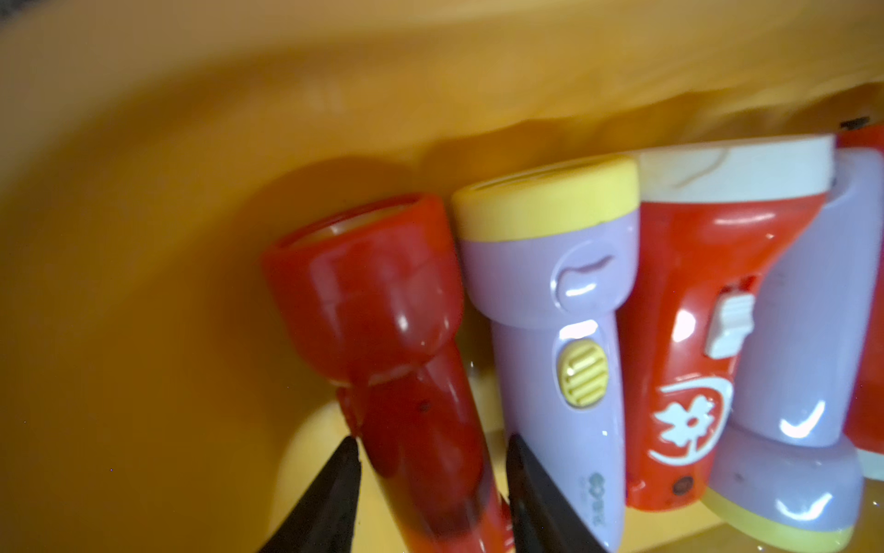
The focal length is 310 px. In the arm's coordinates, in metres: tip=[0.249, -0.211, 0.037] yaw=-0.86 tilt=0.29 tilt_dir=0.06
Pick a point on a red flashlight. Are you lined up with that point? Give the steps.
Red flashlight: at (363, 273)
Spot straight below the gripper: (434, 449)
Gap right in the picture ≈ -0.017 m
Gap up in the picture ≈ 0.057 m
Picture right, in the arm's axes = (cos(yaw), sin(yaw)) = (cos(-0.86), sin(-0.86)) = (0.652, -0.758)
Picture up, in the arm's axes = (-sin(yaw), cos(yaw)) = (0.758, 0.652)
Move = gap right × picture right + gap up × picture up = -0.017 × (0.652, -0.758) + 0.057 × (0.758, 0.652) = (0.032, 0.050) m
Goal = tip + move = (0.249, -0.211) + (0.032, 0.050) = (0.281, -0.161) m
Length of the move = √(0.032² + 0.050²) = 0.059 m
Lined up (within 0.02 m)? 0.059 ≥ 0.02, so no
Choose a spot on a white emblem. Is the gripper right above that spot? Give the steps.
White emblem: at (692, 421)
Spot straight below the gripper: (434, 449)
Gap right in the picture ≈ 0.077 m
Gap up in the picture ≈ 0.007 m
Picture right, in the arm's axes = (cos(yaw), sin(yaw)) = (cos(-0.86), sin(-0.86)) = (0.652, -0.758)
Picture up, in the arm's axes = (-sin(yaw), cos(yaw)) = (0.758, 0.652)
Move = gap right × picture right + gap up × picture up = 0.077 × (0.652, -0.758) + 0.007 × (0.758, 0.652) = (0.056, -0.054) m
Goal = tip + move = (0.249, -0.211) + (0.056, -0.054) = (0.305, -0.265) m
Length of the move = √(0.056² + (-0.054)²) = 0.078 m
Lined up (within 0.02 m)? 0.078 ≥ 0.02, so no
